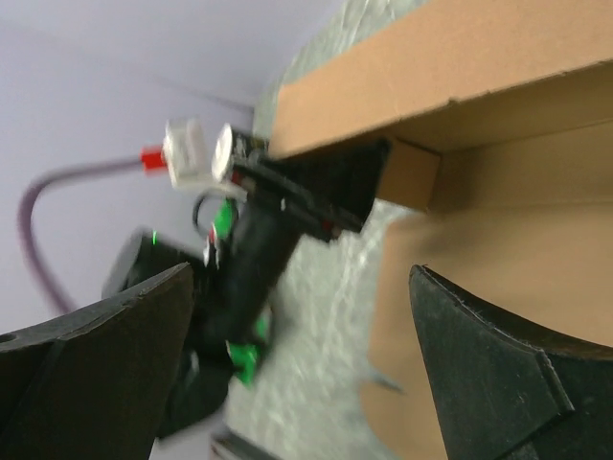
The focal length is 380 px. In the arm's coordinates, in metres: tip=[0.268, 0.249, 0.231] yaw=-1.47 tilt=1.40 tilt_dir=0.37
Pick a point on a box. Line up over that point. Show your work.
Box: at (469, 139)
Where the gripper would land: (574, 318)
Gap right in the picture ≈ -0.033 m
Gap up in the picture ≈ 0.154 m
Picture right, in the arm's axes = (cos(yaw), sin(yaw)) = (cos(-1.47), sin(-1.47)) = (0.101, -0.995)
Picture up, in the arm's axes = (-sin(yaw), cos(yaw)) = (0.995, 0.101)
Move = gap right × picture right + gap up × picture up = -0.033 × (0.101, -0.995) + 0.154 × (0.995, 0.101) = (0.150, 0.048) m
Goal = tip + move = (0.268, 0.249) + (0.150, 0.048) = (0.418, 0.297) m
Length of the move = √(0.150² + 0.048²) = 0.157 m
Lined up already (within 0.02 m)? 0.157 ≥ 0.02, so no
